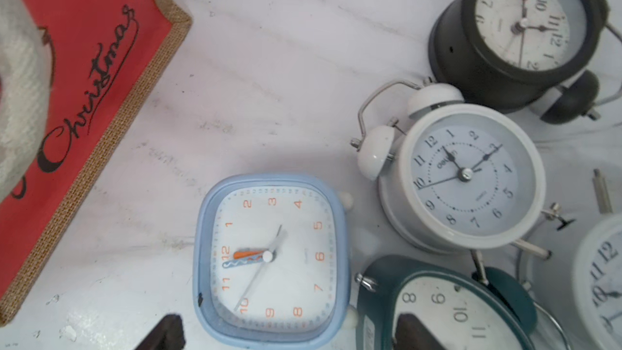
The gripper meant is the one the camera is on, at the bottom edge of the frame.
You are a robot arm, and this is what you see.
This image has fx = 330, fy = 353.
how far is the teal alarm clock near x=480, y=321 off the gripper centerline, left or right in centimetres? Count right as positive. -> 10.0
Going 12 centimeters along the direction the fingers point: short of the teal alarm clock near x=480, y=321 still? -> nope
